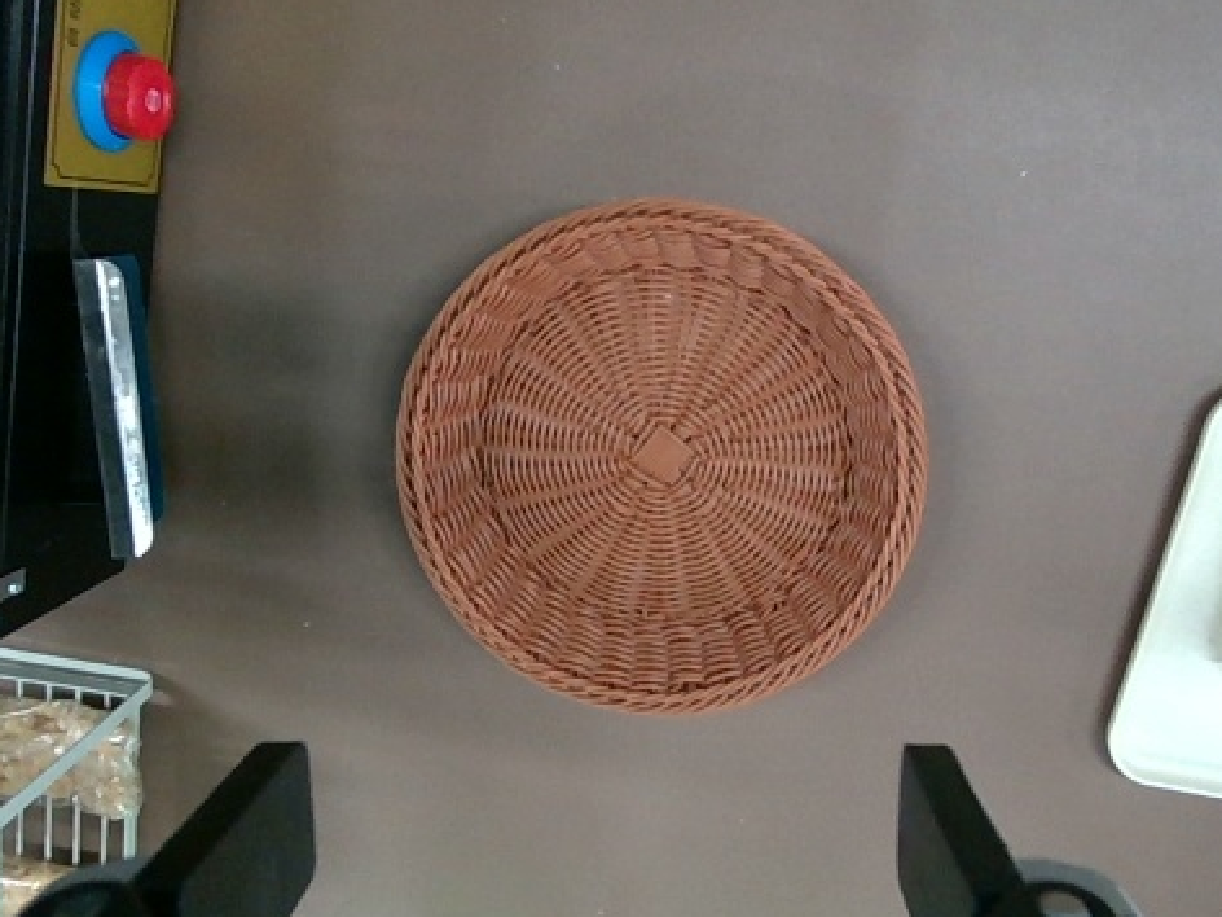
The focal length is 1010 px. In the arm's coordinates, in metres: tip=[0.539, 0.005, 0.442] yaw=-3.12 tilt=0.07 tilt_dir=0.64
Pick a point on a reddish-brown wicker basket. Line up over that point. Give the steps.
Reddish-brown wicker basket: pixel (661, 449)
Where the gripper would land: (703, 378)
Offset right in the picture: about -0.025 m
Offset up in the picture: about -0.042 m
Picture right, in the arm's axes = (cos(yaw), sin(yaw)) = (cos(-3.12), sin(-3.12)) = (-1.000, -0.022)
Picture up, in the arm's axes = (-sin(yaw), cos(yaw)) = (0.022, -1.000)
Move = offset right * picture right + offset up * picture up = -0.025 * (-1.000, -0.022) + (-0.042) * (0.022, -1.000) = (0.024, 0.043) m
New position = tip + move = (0.539, 0.005) + (0.024, 0.043) = (0.563, 0.048) m
Length of the move = sqrt(0.024^2 + 0.043^2) = 0.049 m
Lined up to begin with (within 0.02 m)? 0.049 >= 0.02, so no
